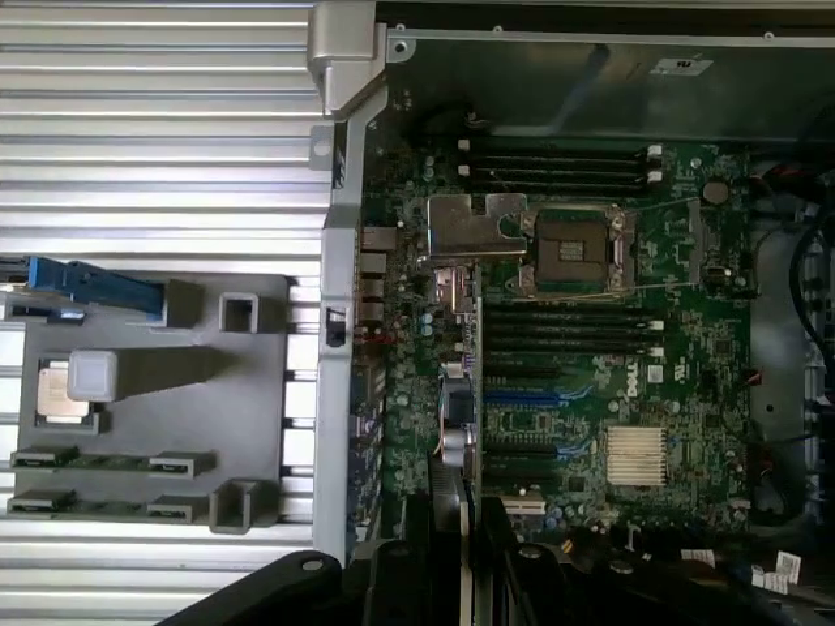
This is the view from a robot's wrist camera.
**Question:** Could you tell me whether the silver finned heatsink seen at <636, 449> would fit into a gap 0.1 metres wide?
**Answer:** Yes

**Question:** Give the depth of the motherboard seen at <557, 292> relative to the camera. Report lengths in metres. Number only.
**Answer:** 0.405

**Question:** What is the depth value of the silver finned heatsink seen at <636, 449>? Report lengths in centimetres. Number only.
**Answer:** 40.0

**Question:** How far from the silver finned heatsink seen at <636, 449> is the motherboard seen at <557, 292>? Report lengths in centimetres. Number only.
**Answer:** 13.7

